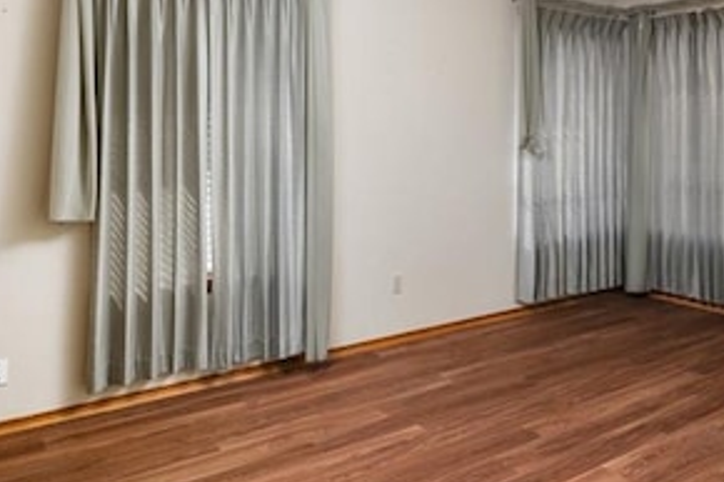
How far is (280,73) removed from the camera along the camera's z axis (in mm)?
3447

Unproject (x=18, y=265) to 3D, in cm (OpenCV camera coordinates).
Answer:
(-142, 6, 313)

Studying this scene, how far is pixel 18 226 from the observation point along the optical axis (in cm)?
310

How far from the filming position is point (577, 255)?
15.4ft

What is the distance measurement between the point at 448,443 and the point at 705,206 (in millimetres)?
2658

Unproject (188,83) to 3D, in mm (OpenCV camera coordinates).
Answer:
(-798, -771, 3216)

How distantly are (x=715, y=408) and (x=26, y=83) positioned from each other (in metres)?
3.38

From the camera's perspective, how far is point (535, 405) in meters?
3.16

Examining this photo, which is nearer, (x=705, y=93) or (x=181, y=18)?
(x=181, y=18)

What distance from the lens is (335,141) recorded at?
375 cm

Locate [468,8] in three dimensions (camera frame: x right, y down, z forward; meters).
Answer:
(0.70, -1.53, 4.06)

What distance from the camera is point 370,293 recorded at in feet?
13.2

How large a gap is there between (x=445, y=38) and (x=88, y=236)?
2274 mm

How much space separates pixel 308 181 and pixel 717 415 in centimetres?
228

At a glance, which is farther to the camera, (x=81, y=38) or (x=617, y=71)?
(x=617, y=71)

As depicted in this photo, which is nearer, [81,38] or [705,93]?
[81,38]

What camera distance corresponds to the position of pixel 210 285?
3.46 meters

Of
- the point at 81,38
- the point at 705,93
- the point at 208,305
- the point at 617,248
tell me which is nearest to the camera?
the point at 81,38

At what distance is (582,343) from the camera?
13.0 feet

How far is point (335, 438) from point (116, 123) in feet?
5.48

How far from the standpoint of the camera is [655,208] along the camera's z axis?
463 cm

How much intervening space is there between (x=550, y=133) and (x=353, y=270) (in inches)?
67.9

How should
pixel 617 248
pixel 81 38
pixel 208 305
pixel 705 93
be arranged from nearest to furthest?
pixel 81 38, pixel 208 305, pixel 705 93, pixel 617 248
